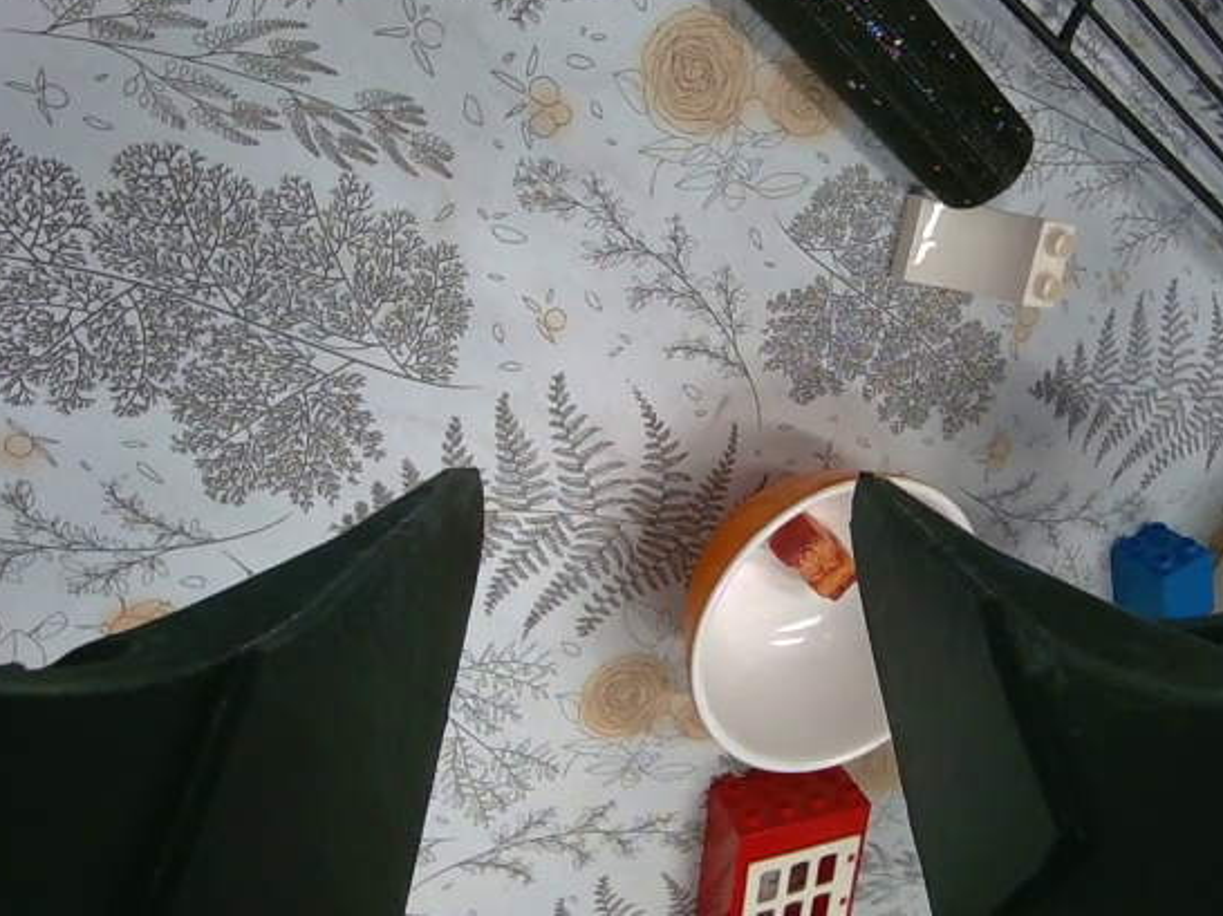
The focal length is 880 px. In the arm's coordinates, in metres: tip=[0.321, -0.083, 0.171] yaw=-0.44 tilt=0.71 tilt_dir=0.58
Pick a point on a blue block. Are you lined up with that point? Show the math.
Blue block: pixel (1163, 569)
Spot straight below the gripper: (480, 317)
Gap right in the image ≈ 0.307 m
Gap up in the image ≈ -0.140 m
Image right, in the arm's axes = (cos(yaw), sin(yaw)) = (cos(-0.44), sin(-0.44)) = (0.905, -0.426)
Image up, in the arm's axes = (-sin(yaw), cos(yaw)) = (0.426, 0.905)
Move = gap right · image right + gap up · image up = 0.307 · (0.905, -0.426) + (-0.140) · (0.426, 0.905) = (0.218, -0.257) m
New position = tip + move = (0.321, -0.083) + (0.218, -0.257) = (0.539, -0.340) m
Distance to move = √(0.218² + (-0.257)²) = 0.337 m
Lined up (within 0.02 m)? 0.337 ≥ 0.02, so no
